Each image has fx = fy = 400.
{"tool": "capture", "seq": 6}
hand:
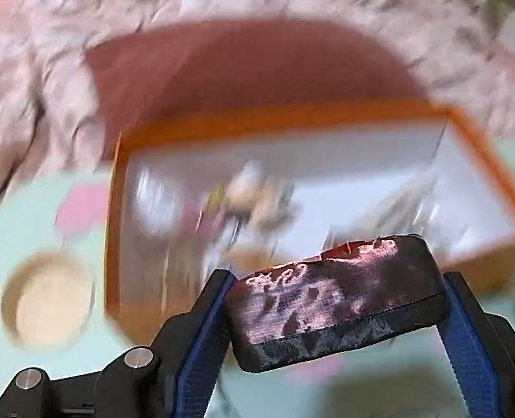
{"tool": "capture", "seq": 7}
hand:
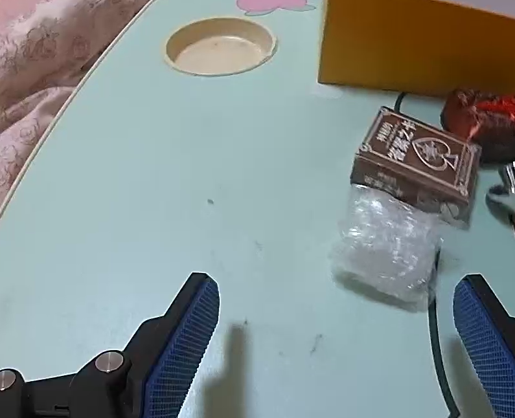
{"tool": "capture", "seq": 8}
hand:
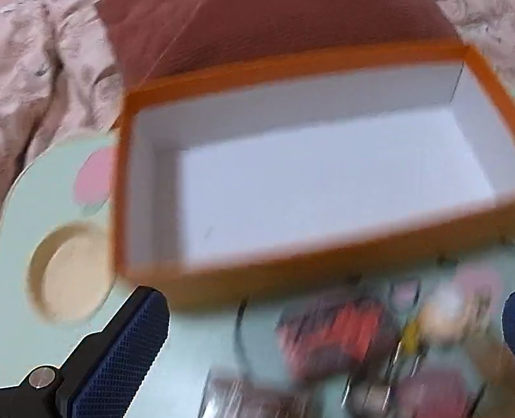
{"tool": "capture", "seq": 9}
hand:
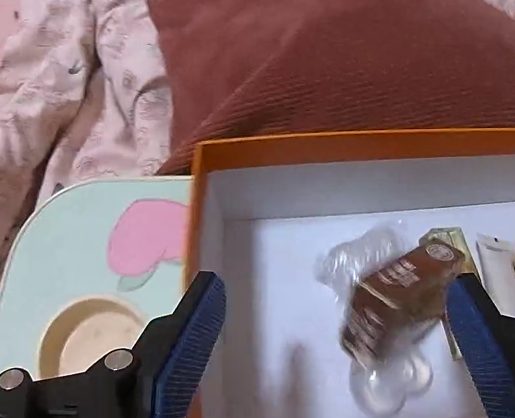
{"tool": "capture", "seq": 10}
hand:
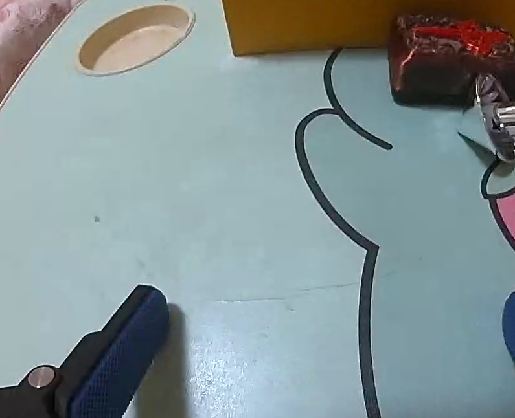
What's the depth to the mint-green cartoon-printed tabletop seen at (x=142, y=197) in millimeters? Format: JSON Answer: {"value_mm": 150}
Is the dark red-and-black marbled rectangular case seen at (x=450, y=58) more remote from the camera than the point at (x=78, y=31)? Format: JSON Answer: {"value": false}
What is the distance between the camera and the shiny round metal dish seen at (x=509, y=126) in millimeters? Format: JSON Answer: {"value_mm": 120}
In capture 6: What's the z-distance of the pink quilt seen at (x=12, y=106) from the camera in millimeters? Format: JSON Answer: {"value_mm": 484}
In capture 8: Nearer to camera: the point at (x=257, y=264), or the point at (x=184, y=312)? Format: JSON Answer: {"value": "point at (x=257, y=264)"}
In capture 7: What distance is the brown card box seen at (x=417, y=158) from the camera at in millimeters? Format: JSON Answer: {"value_mm": 166}
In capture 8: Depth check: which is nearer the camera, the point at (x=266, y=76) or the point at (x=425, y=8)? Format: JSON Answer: {"value": "point at (x=266, y=76)"}
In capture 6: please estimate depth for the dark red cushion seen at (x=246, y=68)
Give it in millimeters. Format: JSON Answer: {"value_mm": 313}
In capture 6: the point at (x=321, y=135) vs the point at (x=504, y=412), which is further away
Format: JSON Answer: {"value": "point at (x=321, y=135)"}
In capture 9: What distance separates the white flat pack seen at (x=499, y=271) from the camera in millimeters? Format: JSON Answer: {"value_mm": 183}
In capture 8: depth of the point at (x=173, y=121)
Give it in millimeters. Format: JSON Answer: {"value_mm": 266}
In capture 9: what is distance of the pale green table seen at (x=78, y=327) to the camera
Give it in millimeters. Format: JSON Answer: {"value_mm": 207}
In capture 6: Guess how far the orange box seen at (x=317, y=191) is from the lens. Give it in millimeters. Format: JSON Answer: {"value_mm": 297}
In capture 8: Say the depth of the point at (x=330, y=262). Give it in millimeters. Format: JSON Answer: {"value_mm": 189}
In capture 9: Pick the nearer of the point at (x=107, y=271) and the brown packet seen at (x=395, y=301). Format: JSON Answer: {"value": "brown packet seen at (x=395, y=301)"}
